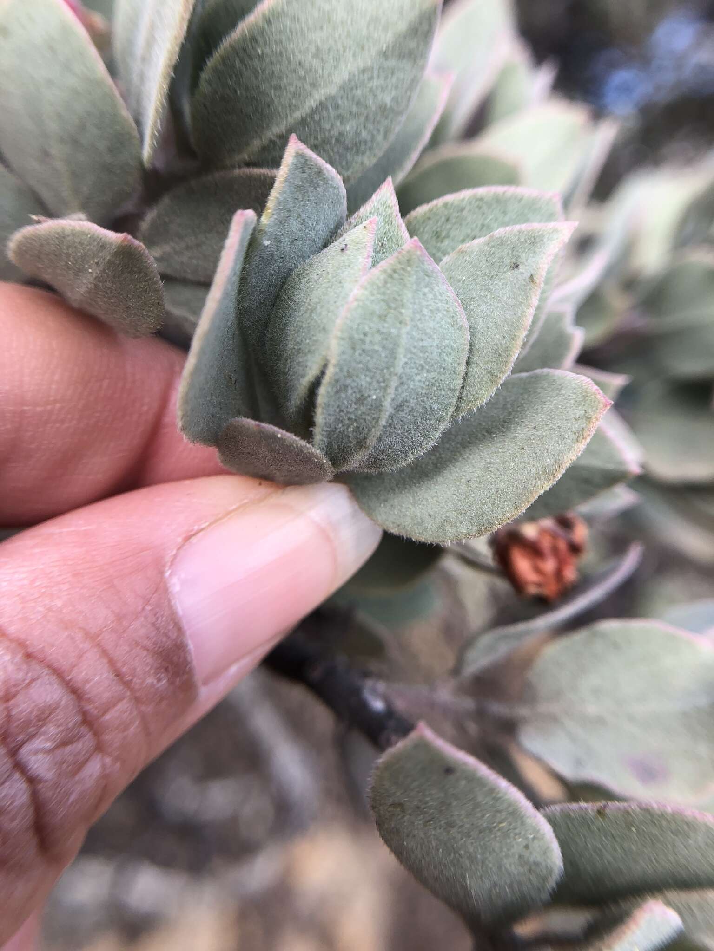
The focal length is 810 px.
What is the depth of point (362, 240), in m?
0.049
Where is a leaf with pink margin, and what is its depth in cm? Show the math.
Location: (218, 348)
Edge pixels: (205, 441), (241, 211)
Apparent size = √((241 − 205)² + (441 − 211)²) = 233 px
True size ≈ 1.4 cm
Distance = focal length × true size ÷ apparent size = 810 × 1.4 ÷ 233 = 4.9 cm
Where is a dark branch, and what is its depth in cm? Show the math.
Location: (338, 688)
Edge pixels: (281, 643), (401, 738)
Apparent size = √((401 − 281)² + (738 − 643)²) = 153 px
True size ≈ 1.6 cm
Distance = focal length × true size ÷ apparent size = 810 × 1.6 ÷ 153 = 8.5 cm
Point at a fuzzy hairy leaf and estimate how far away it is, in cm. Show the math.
Location: (487, 461)
Edge pixels: (383, 526), (600, 393)
Apparent size = √((600 − 383)² + (526 − 393)²) = 255 px
True size ≈ 1.7 cm
Distance = focal length × true size ÷ apparent size = 810 × 1.7 ÷ 255 = 5.4 cm
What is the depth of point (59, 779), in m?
0.063
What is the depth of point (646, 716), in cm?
7.1
